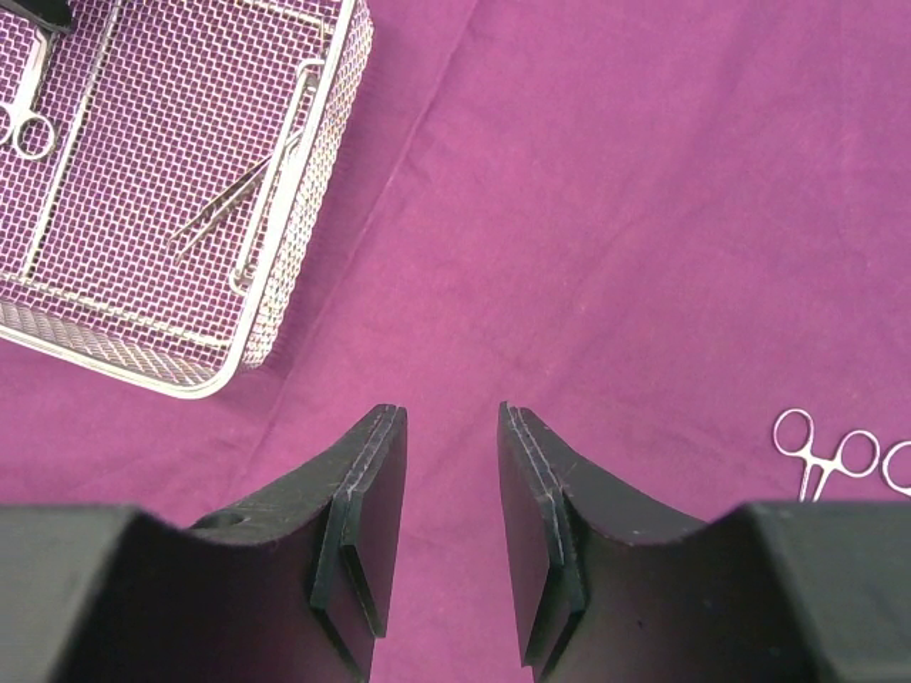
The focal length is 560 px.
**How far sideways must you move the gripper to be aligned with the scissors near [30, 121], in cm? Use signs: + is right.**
-26.2

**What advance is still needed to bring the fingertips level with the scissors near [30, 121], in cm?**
24.7

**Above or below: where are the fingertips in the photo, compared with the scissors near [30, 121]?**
below

